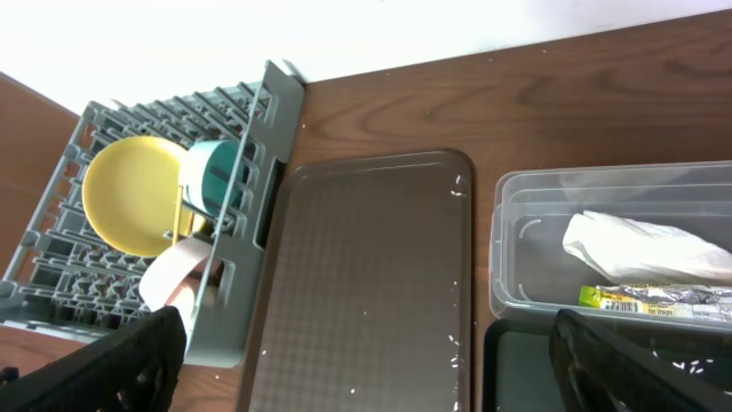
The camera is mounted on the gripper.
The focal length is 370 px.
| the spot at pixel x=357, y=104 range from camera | 61.9 centimeters |
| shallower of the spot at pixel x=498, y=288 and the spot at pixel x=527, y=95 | the spot at pixel x=498, y=288 |
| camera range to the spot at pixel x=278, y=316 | 52.1 centimeters |
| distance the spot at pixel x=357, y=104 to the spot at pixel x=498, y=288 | 36.7 centimeters |
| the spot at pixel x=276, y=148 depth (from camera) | 60.2 centimeters |
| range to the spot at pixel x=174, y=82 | 74.5 centimeters |
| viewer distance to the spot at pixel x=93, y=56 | 70.7 centimeters |
